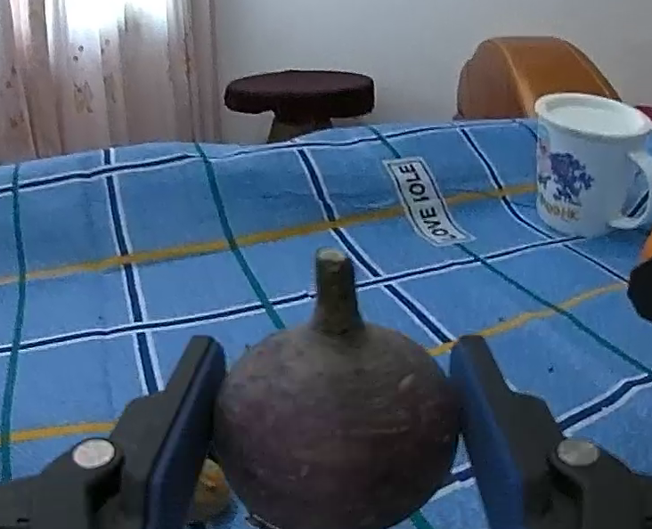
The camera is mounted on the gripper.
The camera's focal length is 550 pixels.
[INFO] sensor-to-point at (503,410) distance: 9.1 centimetres
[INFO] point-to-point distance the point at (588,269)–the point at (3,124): 137.3 centimetres
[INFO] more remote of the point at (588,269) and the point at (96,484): the point at (588,269)
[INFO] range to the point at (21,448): 21.5 centimetres
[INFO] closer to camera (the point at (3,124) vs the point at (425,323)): the point at (425,323)
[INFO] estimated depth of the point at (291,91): 202.6 centimetres
